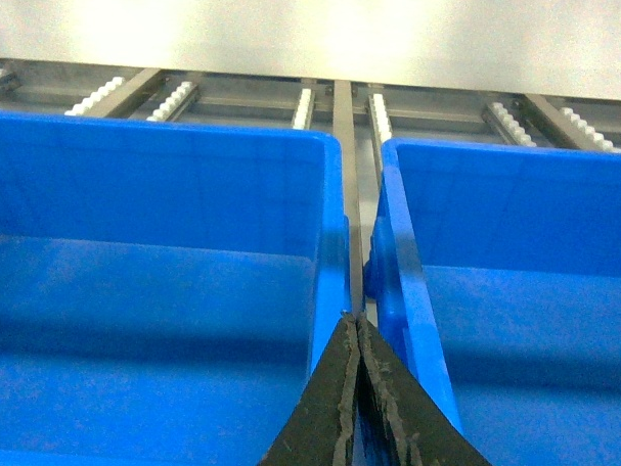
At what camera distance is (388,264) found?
0.277 metres

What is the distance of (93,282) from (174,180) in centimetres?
14.6

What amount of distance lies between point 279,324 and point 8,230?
350 mm

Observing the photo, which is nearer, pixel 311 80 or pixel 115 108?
pixel 115 108

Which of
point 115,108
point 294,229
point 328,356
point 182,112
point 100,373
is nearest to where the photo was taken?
point 328,356

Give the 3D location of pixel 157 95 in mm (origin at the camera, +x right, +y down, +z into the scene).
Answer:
(-365, -327, 975)

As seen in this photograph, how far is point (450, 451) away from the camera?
0.060 metres

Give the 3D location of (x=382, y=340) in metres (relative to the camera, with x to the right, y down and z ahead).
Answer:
(0.015, 0.023, 0.087)

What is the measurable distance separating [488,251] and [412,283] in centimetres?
26.7

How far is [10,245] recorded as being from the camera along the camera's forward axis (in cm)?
48.0

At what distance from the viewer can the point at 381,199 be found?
0.358 meters

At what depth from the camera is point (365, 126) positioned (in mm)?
960

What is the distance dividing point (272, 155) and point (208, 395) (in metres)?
0.229

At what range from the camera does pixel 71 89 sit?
1.025m

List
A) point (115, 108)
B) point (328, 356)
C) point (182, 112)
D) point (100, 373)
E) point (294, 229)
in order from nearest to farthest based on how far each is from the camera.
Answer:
point (328, 356), point (100, 373), point (294, 229), point (115, 108), point (182, 112)

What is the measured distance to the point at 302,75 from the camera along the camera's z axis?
990 millimetres

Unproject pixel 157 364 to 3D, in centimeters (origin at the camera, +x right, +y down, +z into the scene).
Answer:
(-14.2, 12.2, 37.7)

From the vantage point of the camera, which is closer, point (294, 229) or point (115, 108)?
point (294, 229)

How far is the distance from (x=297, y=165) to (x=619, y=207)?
13.38 inches

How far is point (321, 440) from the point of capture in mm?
62

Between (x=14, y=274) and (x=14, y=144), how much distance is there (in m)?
0.142

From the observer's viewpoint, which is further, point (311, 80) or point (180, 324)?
point (311, 80)

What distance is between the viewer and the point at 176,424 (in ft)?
1.098
